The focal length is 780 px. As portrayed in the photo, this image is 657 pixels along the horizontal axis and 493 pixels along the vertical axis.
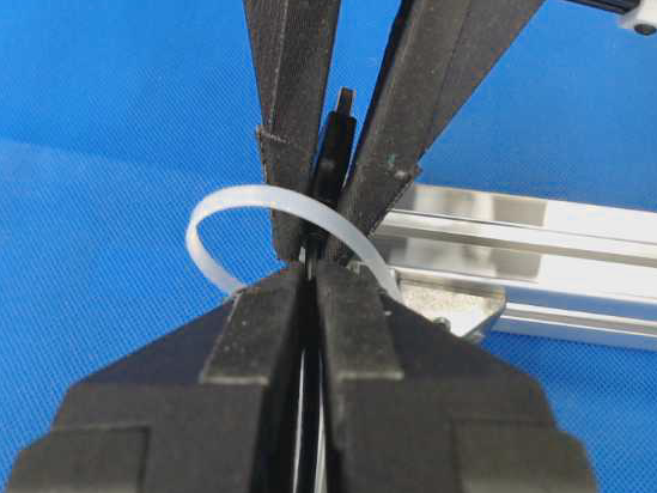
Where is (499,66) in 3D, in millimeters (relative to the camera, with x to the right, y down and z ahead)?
(55, -57, 250)

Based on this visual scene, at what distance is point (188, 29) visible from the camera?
0.829 feet

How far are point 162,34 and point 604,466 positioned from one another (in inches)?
7.21

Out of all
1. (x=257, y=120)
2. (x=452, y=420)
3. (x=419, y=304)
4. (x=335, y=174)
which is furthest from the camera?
(x=257, y=120)

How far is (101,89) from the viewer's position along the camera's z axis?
9.45 inches

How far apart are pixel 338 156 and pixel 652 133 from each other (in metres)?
0.130

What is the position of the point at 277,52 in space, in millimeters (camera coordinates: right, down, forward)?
(-8, -32, 127)

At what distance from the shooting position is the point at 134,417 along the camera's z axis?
0.083 meters

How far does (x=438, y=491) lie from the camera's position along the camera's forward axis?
7.8cm

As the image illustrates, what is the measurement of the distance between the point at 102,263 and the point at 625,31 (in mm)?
183

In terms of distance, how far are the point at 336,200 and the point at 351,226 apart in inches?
0.53

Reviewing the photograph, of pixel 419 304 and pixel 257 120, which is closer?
pixel 419 304

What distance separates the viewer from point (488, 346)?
20.8 centimetres

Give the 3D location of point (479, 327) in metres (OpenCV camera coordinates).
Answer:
(0.037, 0.020, 0.190)

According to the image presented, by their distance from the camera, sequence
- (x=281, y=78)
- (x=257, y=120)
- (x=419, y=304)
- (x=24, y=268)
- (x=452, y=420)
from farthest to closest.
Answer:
(x=257, y=120)
(x=24, y=268)
(x=419, y=304)
(x=281, y=78)
(x=452, y=420)

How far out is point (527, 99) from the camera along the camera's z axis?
24.4cm

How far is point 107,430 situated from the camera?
0.263ft

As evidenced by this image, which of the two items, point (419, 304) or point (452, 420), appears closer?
point (452, 420)

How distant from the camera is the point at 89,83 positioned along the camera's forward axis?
0.790ft

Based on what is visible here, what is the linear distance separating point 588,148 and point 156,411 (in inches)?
7.33

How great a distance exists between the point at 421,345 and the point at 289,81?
0.170 ft

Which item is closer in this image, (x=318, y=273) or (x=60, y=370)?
(x=318, y=273)

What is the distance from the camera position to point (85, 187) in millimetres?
224
